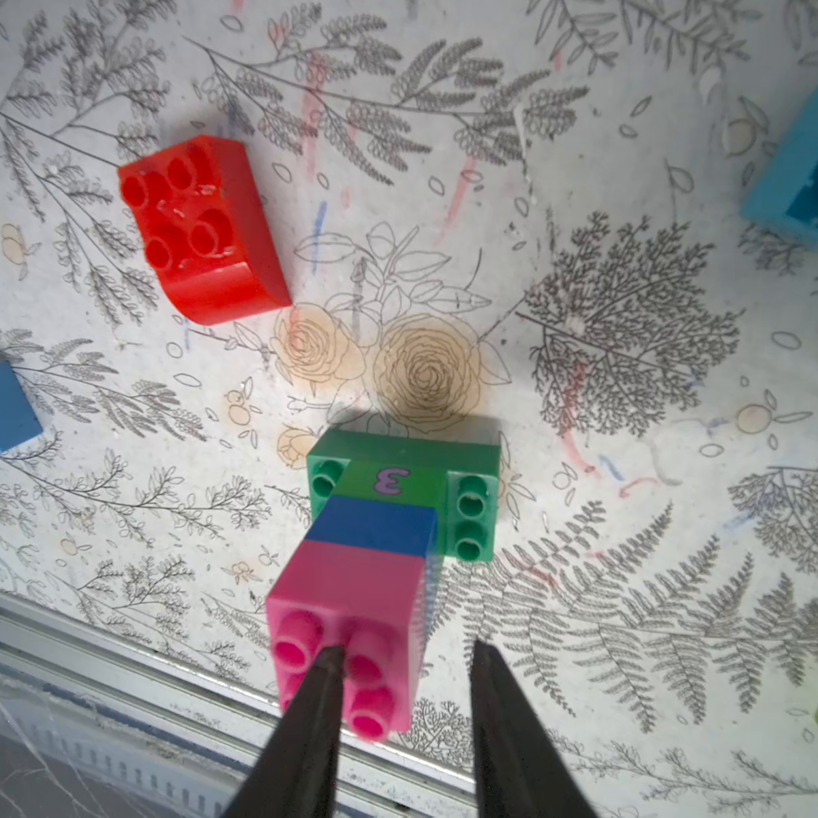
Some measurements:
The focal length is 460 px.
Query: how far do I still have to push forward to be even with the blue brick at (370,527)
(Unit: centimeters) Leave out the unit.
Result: 2.9
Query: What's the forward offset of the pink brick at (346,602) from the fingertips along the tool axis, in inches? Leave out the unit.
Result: 0.2
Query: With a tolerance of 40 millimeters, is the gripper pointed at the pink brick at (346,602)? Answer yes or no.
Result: Yes
